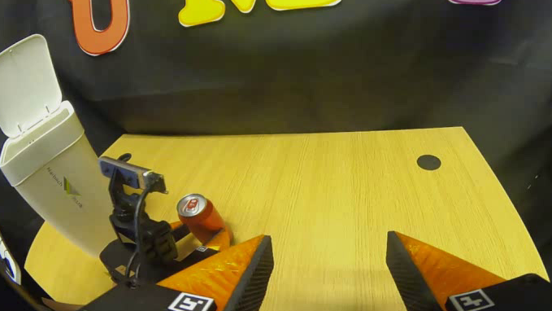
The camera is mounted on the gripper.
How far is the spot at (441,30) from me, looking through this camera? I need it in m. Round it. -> 0.38
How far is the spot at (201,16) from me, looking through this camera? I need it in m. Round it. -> 0.47
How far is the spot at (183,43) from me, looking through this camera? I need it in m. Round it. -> 0.52
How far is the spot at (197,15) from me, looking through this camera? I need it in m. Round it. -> 0.47
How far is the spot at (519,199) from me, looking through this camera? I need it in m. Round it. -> 0.58
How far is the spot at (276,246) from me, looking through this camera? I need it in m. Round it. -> 0.42
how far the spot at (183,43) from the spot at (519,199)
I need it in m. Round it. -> 1.13
